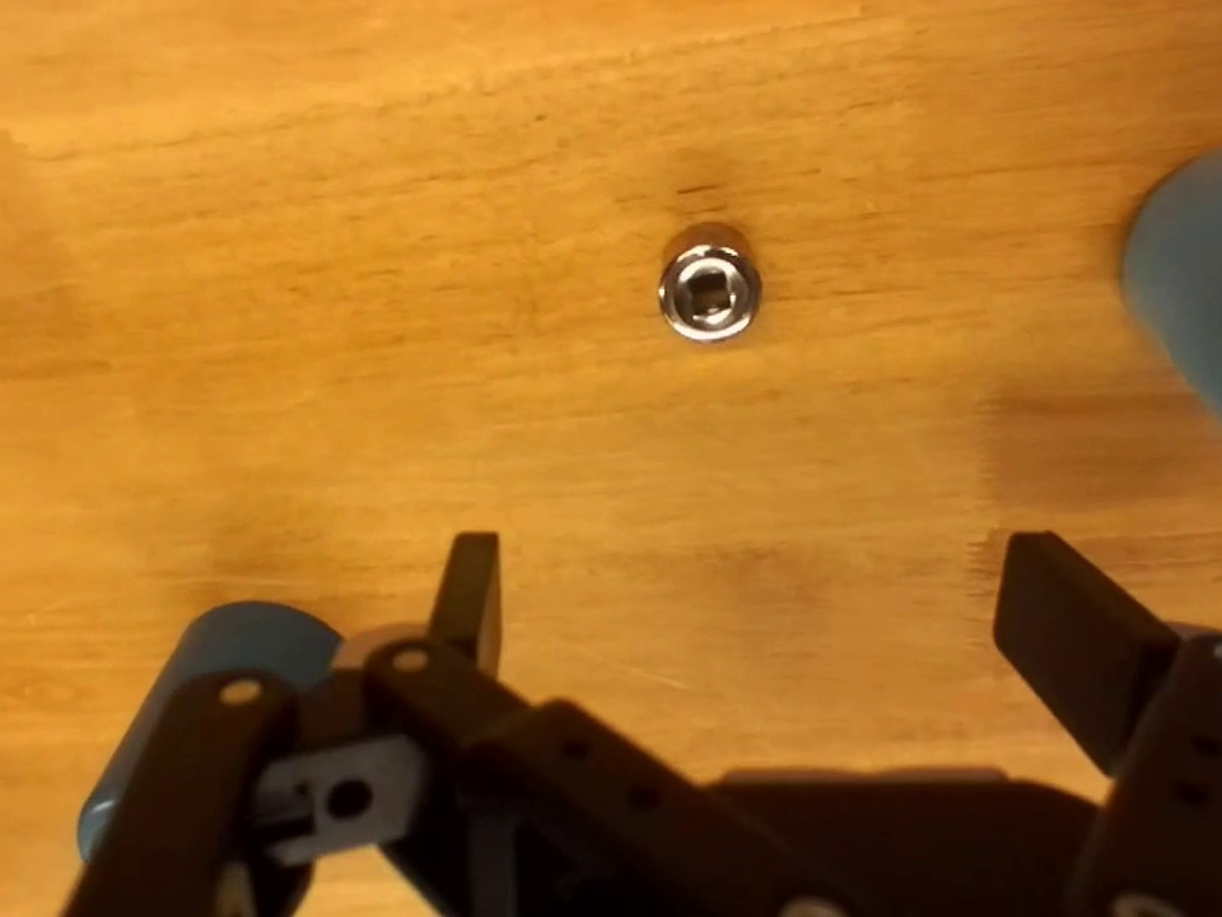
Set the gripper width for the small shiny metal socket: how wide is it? 2.7 cm
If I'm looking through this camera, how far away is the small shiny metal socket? 25.6 cm
